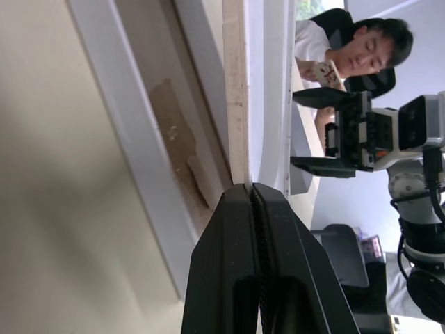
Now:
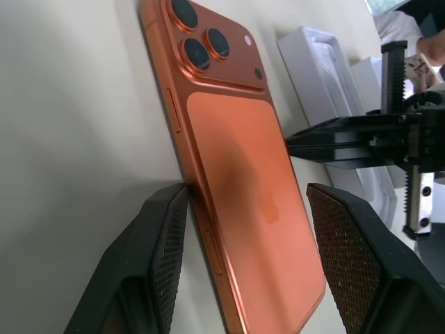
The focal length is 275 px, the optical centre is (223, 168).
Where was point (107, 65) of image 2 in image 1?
out of view
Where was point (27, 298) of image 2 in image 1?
out of view
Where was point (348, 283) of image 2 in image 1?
on the gripper
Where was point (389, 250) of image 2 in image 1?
on the gripper
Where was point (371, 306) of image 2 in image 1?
on the gripper
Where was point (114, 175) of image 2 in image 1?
out of view
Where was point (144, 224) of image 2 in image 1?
on the gripper
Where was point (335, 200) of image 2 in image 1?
on the gripper
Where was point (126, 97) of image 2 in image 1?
out of view
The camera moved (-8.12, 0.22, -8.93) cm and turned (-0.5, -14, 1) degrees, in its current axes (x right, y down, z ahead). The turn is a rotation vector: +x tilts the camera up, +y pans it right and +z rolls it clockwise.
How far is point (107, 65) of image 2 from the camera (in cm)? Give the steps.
Match in image 1: out of view, so can't triangulate
Depth by eye: about 9.5 cm
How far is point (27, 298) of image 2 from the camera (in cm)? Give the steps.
Match in image 1: out of view, so can't triangulate
Depth by eye: about 6.5 cm
